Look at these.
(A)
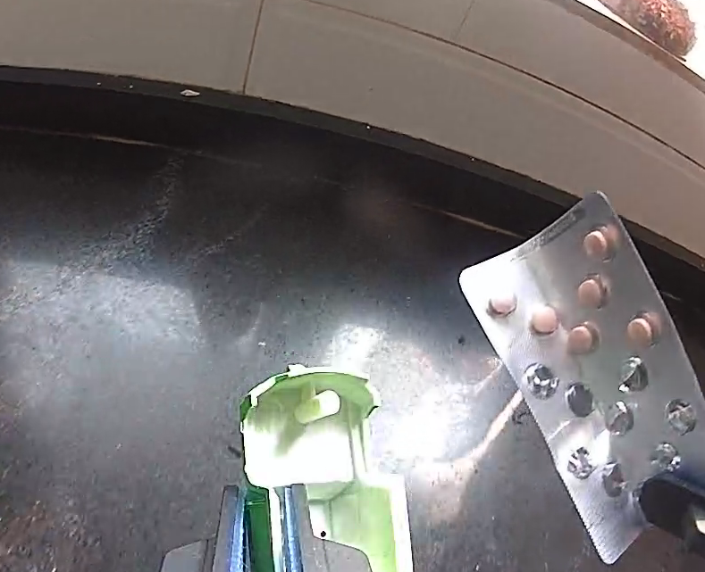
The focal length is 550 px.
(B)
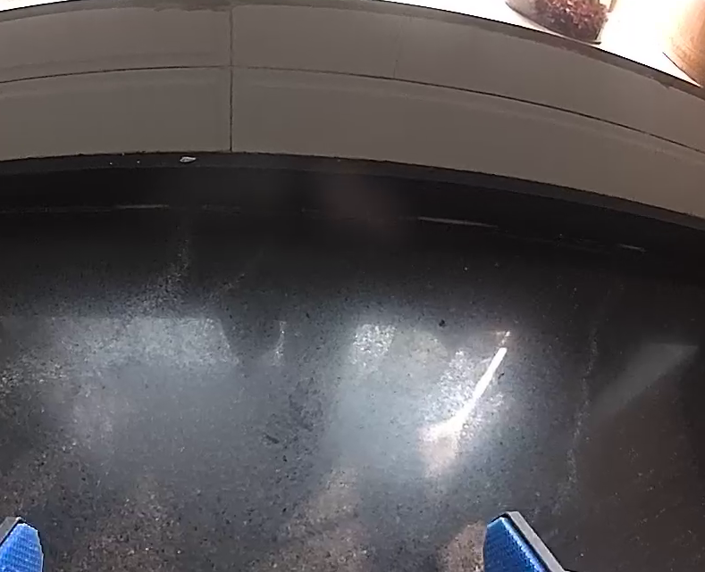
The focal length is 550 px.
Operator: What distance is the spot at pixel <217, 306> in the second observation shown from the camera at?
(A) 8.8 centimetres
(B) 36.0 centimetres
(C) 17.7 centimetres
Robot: B
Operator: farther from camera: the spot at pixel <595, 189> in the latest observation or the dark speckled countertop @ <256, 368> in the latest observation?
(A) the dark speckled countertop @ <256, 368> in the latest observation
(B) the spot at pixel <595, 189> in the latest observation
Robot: B
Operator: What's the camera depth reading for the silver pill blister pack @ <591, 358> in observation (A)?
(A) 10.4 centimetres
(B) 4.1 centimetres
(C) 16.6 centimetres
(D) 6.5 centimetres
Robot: C
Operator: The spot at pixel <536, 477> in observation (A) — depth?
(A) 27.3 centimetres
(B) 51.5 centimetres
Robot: A
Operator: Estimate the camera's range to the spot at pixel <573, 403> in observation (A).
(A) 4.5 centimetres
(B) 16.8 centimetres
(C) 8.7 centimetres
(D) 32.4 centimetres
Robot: B
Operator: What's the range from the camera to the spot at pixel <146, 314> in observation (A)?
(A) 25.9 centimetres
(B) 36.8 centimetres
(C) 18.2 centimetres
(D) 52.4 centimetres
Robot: A
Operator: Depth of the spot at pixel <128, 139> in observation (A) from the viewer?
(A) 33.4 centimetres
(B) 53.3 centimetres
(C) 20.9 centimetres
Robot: A
